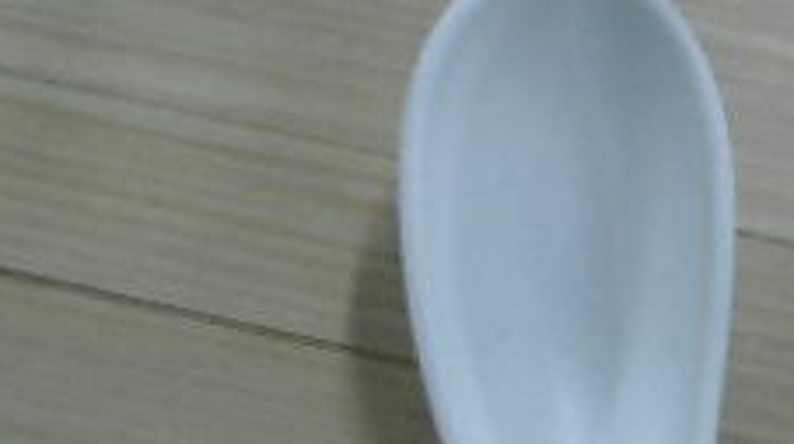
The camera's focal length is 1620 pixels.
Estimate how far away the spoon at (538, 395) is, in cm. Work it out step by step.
Physical span ≈ 3.0 cm
Endpoints: (428, 395), (718, 395)
Apparent span = 718 - 428 = 290 px
Depth = focal length · physical span / apparent span = 1620 · 3.0 / 290 = 16.8 cm
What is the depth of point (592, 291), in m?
0.172
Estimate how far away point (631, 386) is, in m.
0.168
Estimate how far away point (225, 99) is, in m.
0.189
